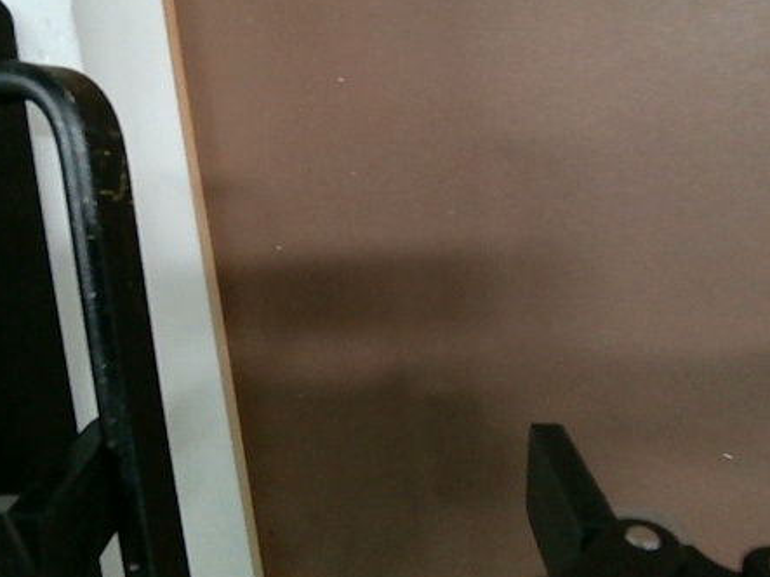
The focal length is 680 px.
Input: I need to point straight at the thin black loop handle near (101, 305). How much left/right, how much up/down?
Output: 0.042 m to the left / 0.046 m up.
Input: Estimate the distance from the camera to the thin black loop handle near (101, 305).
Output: 0.129 m.
